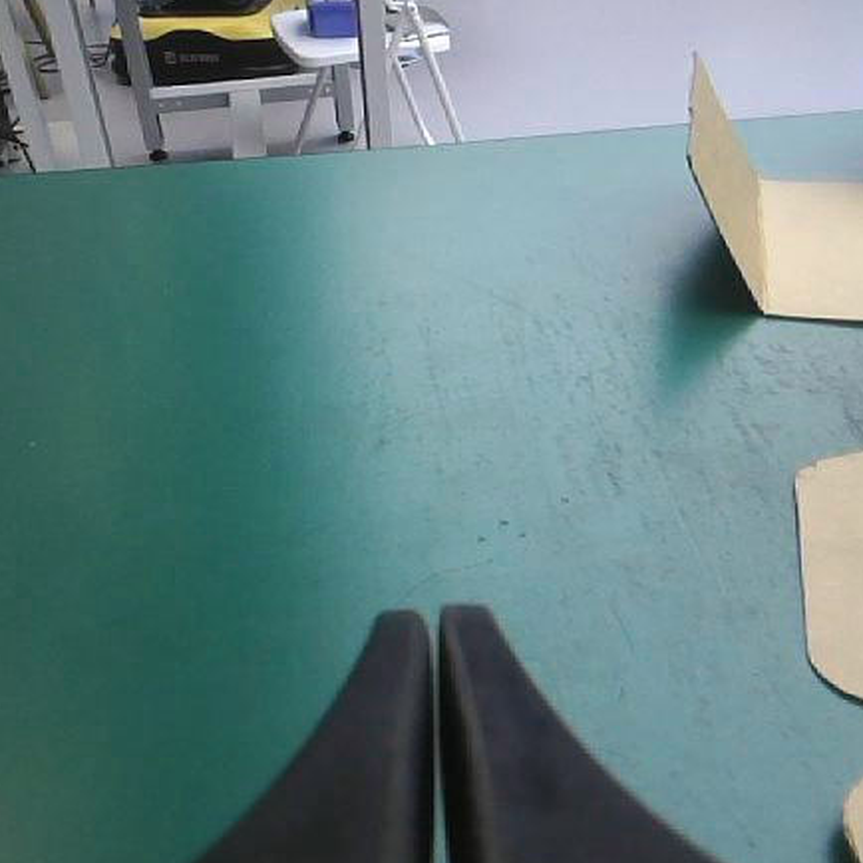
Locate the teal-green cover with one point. <191, 392>
